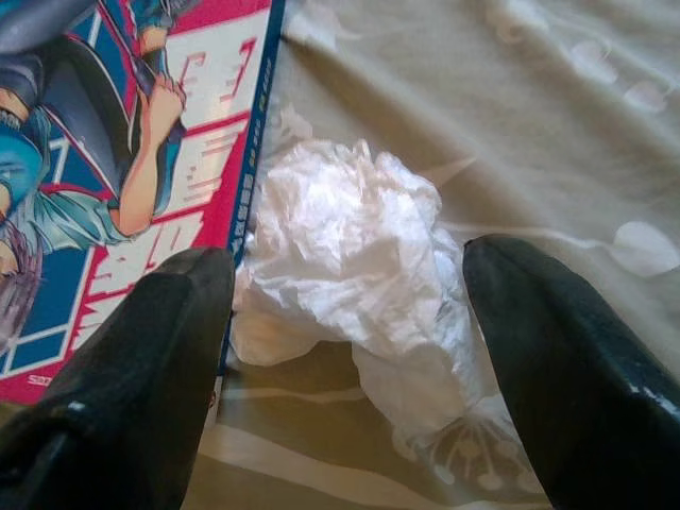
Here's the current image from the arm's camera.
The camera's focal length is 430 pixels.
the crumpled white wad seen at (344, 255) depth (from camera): 0.093 m
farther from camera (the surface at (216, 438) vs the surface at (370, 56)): the surface at (370, 56)
